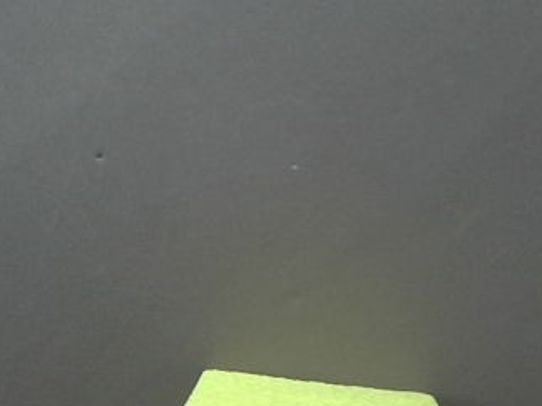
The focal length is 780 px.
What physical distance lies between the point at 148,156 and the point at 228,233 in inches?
1.18

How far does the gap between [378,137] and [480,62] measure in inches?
1.29

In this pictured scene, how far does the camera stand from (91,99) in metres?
0.21

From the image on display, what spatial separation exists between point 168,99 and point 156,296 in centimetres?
5.3

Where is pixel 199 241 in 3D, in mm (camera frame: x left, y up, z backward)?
(19, -10, -207)

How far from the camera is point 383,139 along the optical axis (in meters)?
0.20

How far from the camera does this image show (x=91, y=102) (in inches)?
8.19

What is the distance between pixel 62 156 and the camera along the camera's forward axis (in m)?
0.21

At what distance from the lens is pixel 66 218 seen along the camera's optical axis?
20.9 cm

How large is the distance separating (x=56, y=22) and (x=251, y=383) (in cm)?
10.9

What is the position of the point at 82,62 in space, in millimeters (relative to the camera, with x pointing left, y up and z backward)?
(51, 38, -208)

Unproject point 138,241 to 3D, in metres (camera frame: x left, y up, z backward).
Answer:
(0.036, -0.010, -0.208)

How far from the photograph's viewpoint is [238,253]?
0.21 m

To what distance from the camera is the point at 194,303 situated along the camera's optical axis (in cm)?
20.7

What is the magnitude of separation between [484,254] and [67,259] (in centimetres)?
11.0

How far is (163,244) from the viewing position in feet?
0.68

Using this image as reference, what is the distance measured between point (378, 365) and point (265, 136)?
67mm

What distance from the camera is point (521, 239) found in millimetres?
203
